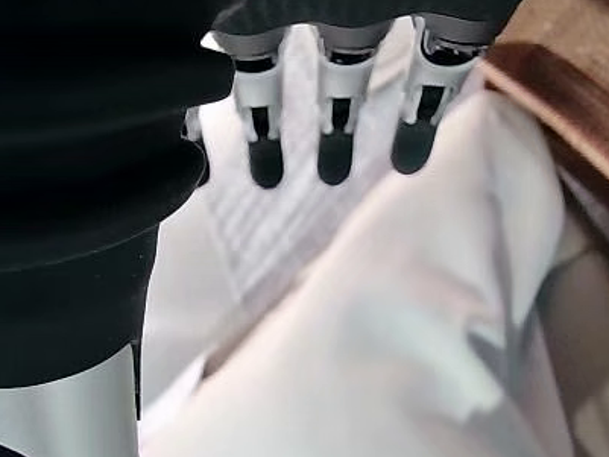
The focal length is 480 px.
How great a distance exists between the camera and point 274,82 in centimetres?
15.3

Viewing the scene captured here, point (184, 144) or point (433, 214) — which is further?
point (433, 214)

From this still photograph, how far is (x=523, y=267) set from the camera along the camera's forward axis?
412mm

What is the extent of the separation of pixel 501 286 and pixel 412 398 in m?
0.122

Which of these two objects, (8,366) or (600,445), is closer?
(8,366)

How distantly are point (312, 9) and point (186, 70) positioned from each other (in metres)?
0.054

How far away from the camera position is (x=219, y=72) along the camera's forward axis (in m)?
0.070

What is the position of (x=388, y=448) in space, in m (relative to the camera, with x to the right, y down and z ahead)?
(0.062, 0.161, 0.334)

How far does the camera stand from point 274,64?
14.6 cm

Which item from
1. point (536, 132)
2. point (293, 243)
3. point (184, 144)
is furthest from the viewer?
point (293, 243)

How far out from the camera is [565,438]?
369 millimetres

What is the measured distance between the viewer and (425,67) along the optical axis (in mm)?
147

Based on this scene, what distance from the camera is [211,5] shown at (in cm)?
6.5

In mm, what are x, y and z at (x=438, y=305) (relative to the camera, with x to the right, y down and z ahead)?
(107, 63, 383)

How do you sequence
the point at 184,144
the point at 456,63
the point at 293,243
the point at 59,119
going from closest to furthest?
the point at 59,119, the point at 184,144, the point at 456,63, the point at 293,243

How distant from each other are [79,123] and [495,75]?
1.632 ft

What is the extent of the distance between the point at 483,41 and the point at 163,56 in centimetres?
9.7

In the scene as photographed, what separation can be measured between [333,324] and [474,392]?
119 millimetres

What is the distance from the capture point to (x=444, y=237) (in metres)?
0.421

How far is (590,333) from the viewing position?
15.51 inches

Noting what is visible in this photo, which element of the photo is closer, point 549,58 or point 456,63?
point 456,63

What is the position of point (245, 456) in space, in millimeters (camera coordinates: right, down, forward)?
(-44, 174, 340)

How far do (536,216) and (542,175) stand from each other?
1.76 inches
